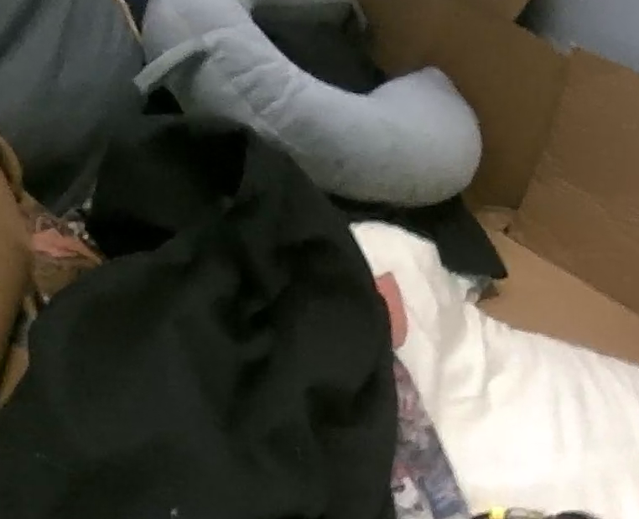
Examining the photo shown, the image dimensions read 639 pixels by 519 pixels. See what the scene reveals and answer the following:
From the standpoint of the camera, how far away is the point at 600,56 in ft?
1.625

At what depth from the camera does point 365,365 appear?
0.312 metres

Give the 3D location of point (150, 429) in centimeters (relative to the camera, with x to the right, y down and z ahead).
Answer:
(-6.3, 6.0, 21.3)

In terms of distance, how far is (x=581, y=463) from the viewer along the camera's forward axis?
14.73 inches

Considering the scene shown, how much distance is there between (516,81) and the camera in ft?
1.795

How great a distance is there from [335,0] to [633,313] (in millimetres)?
426

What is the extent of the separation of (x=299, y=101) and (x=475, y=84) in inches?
8.75

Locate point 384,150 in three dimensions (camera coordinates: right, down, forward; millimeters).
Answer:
(47, -82, 453)

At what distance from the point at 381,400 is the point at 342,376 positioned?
0.029 m

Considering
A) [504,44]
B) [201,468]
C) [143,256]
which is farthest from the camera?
[504,44]

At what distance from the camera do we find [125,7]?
449 millimetres

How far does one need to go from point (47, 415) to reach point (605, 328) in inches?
19.48

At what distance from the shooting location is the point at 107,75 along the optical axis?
0.412 m

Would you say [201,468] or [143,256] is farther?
[143,256]

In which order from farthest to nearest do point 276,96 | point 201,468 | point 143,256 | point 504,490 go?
point 276,96 > point 504,490 > point 143,256 > point 201,468

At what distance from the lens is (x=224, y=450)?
217mm

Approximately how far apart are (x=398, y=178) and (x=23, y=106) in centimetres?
27.6

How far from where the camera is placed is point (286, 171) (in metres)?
0.322

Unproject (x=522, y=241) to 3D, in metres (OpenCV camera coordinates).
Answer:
(0.212, -0.023, 0.627)

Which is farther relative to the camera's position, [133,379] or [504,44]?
[504,44]

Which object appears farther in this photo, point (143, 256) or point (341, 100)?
point (341, 100)

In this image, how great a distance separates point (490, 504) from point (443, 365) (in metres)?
0.106

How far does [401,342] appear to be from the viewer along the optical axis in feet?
1.323
